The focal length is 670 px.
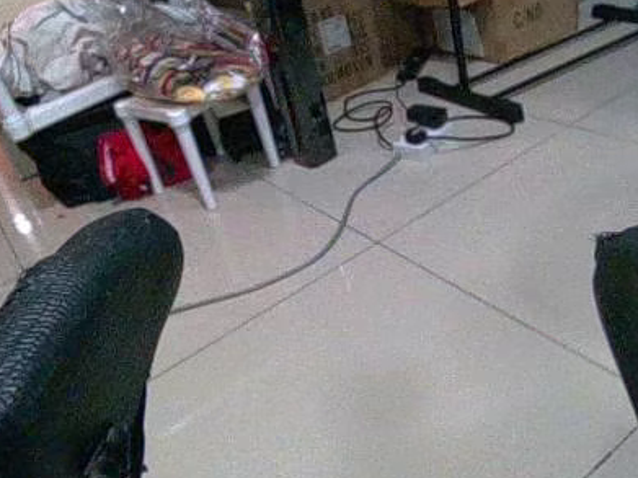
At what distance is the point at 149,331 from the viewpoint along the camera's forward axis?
0.09m

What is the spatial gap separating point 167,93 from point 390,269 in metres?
0.58

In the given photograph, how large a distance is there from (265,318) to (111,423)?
106.6cm

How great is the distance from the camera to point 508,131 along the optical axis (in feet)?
4.78

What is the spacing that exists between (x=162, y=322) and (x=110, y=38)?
1456mm

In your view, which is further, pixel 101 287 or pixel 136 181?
pixel 136 181

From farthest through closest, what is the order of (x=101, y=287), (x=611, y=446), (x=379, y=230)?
(x=379, y=230) → (x=611, y=446) → (x=101, y=287)

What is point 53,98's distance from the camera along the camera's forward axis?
5.124 ft

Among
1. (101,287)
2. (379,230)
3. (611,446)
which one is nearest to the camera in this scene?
(101,287)

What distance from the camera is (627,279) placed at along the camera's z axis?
91mm

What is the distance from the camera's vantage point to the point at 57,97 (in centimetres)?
156.2

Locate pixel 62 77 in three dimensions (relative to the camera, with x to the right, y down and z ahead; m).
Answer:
(-0.604, -0.382, 1.569)

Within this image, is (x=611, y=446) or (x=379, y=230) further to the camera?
(x=379, y=230)

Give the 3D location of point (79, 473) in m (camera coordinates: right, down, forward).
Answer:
(-0.025, 0.024, 0.071)

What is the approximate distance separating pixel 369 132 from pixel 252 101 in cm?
30.3

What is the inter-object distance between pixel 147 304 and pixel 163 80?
1.32 m

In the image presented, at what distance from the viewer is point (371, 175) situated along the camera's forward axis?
4.737ft

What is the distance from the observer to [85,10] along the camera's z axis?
58.19 inches

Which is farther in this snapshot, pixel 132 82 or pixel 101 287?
pixel 132 82

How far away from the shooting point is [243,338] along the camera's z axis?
110.9 centimetres

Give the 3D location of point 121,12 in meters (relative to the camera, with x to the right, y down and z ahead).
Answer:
(-0.412, -0.474, 1.380)

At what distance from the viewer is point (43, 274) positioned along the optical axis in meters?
0.08

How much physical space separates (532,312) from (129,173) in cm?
97.7
